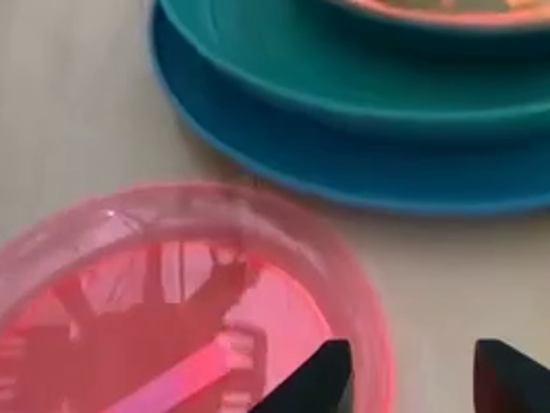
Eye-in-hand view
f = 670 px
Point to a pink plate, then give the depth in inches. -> 260,318, 8.8 in
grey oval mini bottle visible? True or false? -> false
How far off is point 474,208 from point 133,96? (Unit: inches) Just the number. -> 6.4
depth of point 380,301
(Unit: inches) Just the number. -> 8.6
